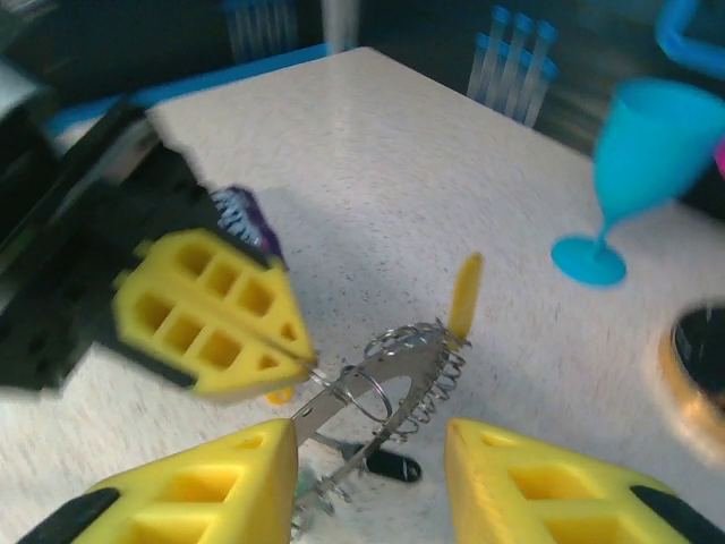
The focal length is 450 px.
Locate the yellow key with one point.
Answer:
(465, 292)

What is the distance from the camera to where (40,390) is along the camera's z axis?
144mm

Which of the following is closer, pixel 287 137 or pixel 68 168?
pixel 68 168

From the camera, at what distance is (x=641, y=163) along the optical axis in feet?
1.095

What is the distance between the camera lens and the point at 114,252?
135 mm

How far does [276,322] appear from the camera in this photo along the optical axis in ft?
0.470

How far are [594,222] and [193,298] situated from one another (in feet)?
1.585

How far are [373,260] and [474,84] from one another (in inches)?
15.79

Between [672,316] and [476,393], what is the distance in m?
0.215

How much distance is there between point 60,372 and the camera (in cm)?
15.1

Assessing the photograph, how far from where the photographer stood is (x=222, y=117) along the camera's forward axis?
24.92 inches

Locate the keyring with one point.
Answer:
[383, 380]

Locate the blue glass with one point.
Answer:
[657, 147]

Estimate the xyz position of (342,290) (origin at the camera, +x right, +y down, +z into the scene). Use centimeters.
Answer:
(-2.0, 1.3, 41.7)

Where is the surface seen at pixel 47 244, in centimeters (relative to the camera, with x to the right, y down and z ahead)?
(-9.4, -1.0, 13.0)

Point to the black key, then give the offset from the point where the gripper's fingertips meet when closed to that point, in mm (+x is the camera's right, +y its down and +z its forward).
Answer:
[393,465], offset (19, 96, 212)

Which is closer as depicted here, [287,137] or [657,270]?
[657,270]

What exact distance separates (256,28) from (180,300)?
2.541 ft

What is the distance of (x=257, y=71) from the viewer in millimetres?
762

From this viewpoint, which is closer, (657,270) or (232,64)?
(657,270)

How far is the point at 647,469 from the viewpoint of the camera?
311 millimetres
